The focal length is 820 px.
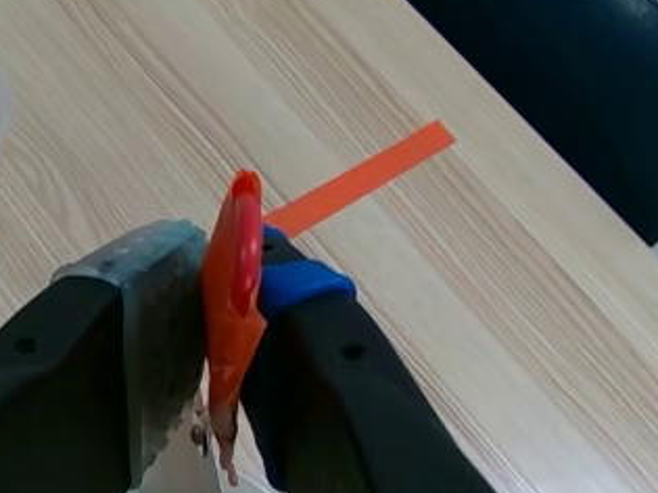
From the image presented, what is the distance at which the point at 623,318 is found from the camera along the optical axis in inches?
20.77

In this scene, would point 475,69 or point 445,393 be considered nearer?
point 445,393

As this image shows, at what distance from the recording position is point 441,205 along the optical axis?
1.730ft

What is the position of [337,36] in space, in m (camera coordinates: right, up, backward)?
(0.005, 0.148, -0.575)

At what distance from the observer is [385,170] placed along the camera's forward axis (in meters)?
0.53

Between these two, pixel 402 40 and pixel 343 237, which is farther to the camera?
pixel 402 40

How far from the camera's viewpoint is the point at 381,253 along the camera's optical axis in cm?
49.3

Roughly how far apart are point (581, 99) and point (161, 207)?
317 mm

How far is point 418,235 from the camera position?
0.51 meters

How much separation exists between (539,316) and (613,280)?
0.07 meters

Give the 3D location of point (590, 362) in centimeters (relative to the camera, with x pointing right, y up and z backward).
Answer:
(15.7, -7.0, -50.2)

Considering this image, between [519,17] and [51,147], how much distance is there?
0.35 m

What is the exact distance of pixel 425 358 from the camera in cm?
46.7

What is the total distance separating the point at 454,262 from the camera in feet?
1.67

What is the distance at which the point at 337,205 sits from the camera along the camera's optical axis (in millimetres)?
501

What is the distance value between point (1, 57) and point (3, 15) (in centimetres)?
3.4

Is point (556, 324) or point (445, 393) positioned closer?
point (445, 393)

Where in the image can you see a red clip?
(232, 262)
